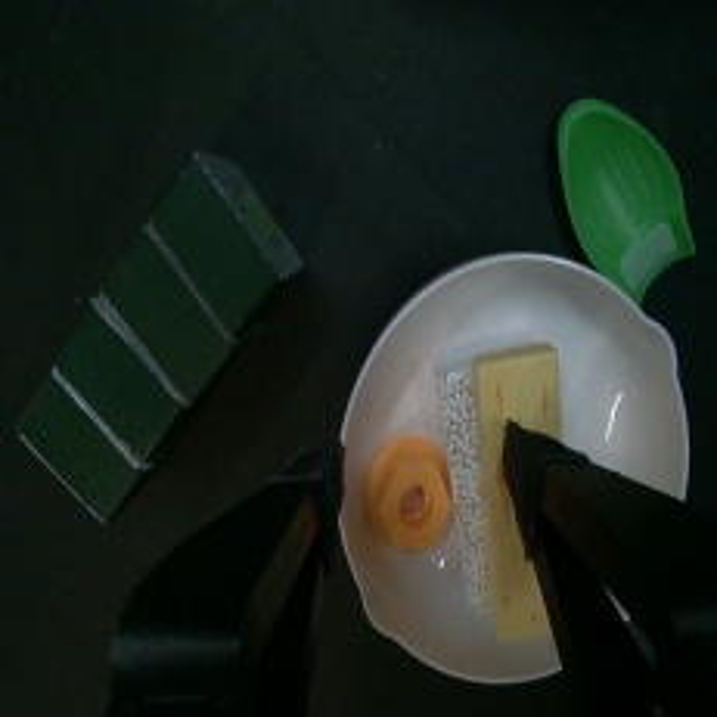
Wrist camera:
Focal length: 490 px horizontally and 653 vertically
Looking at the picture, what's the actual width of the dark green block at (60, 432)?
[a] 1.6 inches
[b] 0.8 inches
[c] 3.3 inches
[b]
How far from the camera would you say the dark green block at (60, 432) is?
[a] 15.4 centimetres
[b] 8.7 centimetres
[a]
